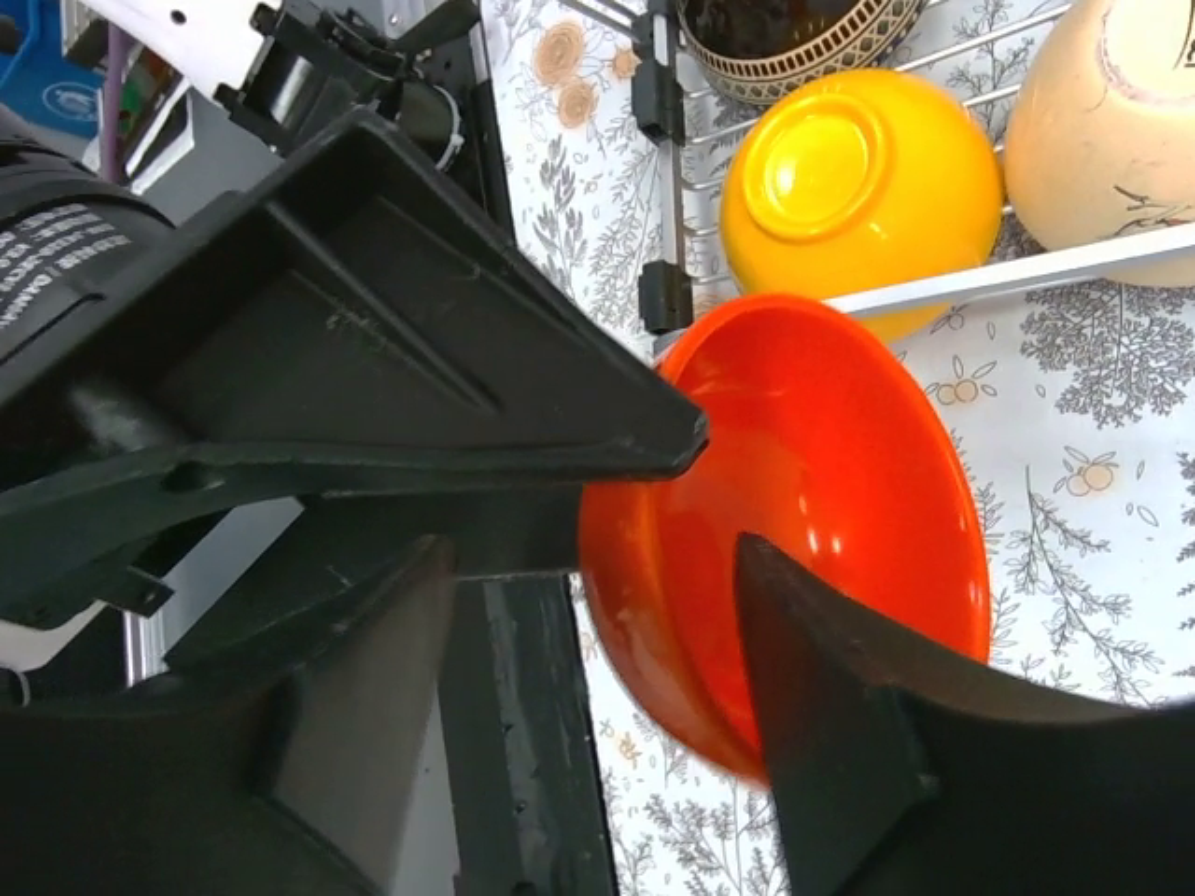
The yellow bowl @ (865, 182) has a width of 97 mm.
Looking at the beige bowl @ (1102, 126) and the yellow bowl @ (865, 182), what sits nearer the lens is the beige bowl.
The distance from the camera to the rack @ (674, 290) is 309 mm.
